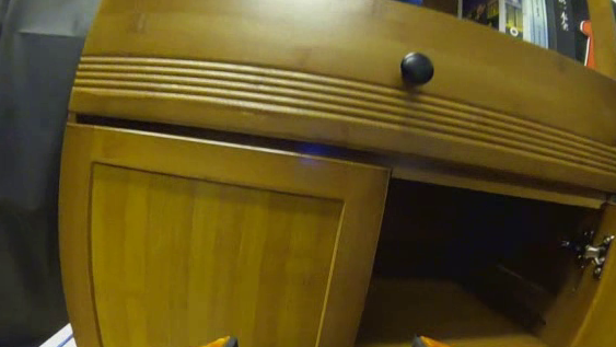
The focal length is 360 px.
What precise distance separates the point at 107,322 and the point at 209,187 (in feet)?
0.577

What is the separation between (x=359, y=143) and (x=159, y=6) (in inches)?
8.07

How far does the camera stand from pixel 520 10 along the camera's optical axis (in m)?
0.369

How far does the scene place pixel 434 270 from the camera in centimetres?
61.3

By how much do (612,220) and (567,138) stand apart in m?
0.113

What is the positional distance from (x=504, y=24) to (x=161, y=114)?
436 millimetres

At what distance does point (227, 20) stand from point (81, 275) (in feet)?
0.860

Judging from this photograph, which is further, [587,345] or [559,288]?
[559,288]

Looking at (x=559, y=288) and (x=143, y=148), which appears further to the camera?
(x=559, y=288)

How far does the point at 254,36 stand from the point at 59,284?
0.654 m

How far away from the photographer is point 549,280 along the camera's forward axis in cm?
33.1

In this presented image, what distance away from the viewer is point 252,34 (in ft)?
0.781

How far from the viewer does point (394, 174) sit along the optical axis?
253 millimetres

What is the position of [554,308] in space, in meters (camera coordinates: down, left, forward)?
(0.177, -0.286, 0.306)

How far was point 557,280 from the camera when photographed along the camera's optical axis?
315mm

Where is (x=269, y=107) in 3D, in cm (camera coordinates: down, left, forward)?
(-5.2, 2.7, 24.0)

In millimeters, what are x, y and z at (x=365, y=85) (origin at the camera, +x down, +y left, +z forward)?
(-71, -41, 241)

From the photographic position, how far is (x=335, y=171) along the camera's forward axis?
0.247 meters

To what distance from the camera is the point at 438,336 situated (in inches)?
13.59

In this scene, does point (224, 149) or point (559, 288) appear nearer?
point (224, 149)

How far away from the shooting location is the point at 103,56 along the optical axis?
0.235 metres
